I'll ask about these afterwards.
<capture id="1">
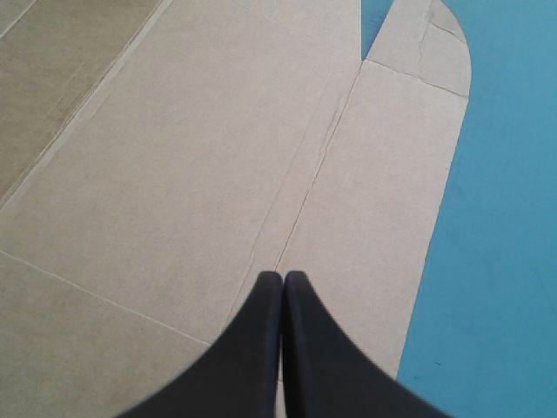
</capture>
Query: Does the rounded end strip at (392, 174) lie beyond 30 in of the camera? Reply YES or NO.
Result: NO.
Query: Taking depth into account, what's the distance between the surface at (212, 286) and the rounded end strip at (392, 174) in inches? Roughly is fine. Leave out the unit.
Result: 7
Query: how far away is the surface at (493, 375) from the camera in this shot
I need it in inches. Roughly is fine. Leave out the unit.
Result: 11
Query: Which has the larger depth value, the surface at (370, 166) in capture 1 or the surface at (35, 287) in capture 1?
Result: surface at (370, 166) in capture 1
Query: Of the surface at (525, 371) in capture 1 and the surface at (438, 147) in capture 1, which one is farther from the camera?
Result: surface at (438, 147) in capture 1
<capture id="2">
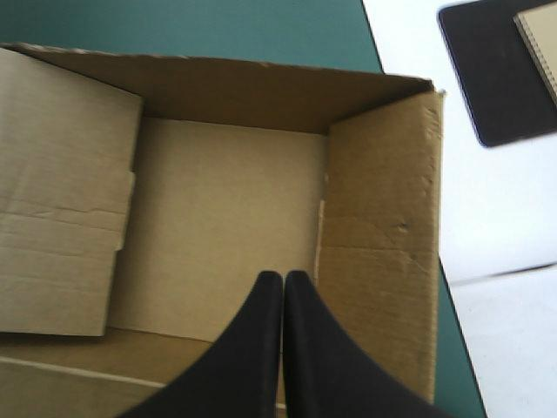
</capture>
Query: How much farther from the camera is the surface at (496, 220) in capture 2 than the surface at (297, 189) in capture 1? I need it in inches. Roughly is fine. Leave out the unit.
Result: 7
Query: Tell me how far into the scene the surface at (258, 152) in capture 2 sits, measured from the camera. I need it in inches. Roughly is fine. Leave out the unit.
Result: 15
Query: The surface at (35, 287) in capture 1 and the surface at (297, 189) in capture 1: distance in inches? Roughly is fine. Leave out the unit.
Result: 7
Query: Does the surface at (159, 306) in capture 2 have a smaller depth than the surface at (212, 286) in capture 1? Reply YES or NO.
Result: NO.
